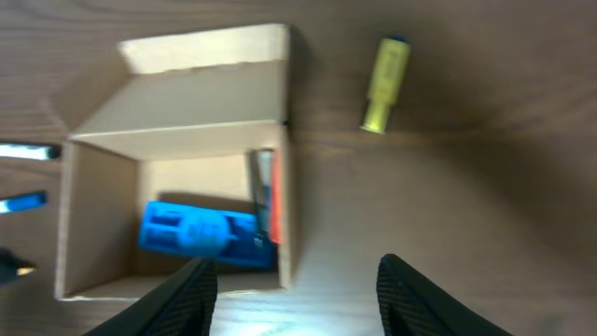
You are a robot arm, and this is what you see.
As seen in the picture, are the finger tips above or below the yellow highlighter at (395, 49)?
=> below
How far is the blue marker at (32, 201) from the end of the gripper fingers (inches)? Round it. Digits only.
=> 16
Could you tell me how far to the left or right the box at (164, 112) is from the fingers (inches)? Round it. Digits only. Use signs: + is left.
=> 5
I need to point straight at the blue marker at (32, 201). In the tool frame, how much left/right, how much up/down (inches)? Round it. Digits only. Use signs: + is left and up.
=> 12, -4
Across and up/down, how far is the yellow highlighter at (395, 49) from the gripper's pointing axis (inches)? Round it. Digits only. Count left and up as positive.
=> -4, 2
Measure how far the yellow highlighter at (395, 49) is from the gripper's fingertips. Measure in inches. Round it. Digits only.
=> 13
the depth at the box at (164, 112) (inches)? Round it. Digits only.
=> 11
